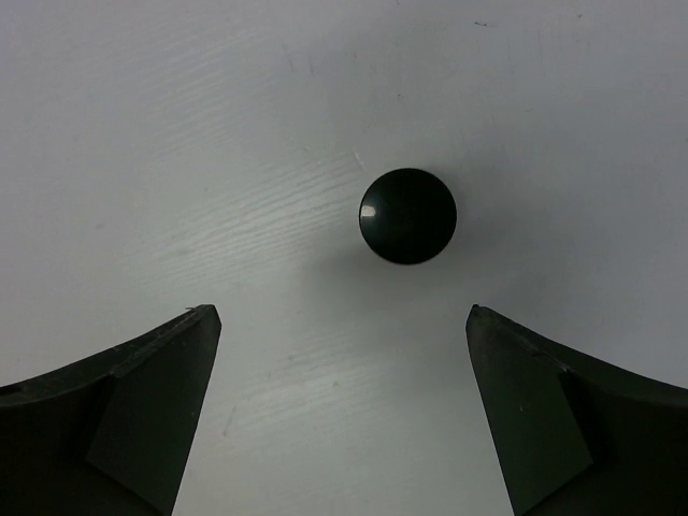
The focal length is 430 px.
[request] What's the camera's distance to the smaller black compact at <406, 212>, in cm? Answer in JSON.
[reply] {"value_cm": 19.2}
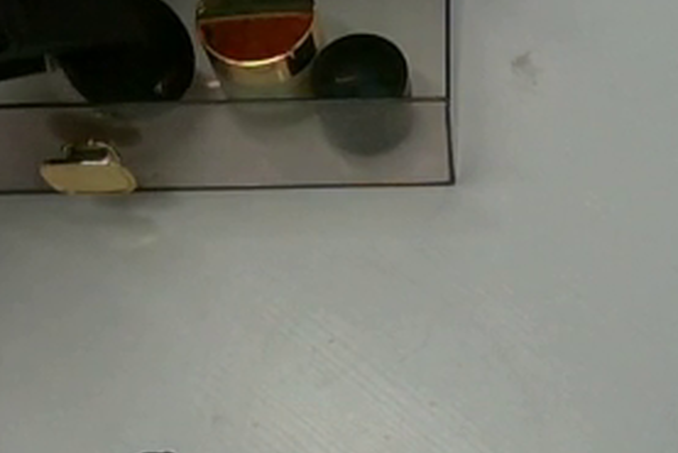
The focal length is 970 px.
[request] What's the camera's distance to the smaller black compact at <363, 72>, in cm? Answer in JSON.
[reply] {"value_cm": 43.9}
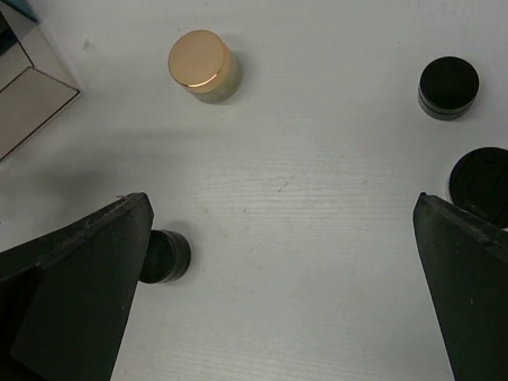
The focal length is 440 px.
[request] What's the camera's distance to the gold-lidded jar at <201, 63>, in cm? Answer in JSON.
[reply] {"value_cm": 39.3}
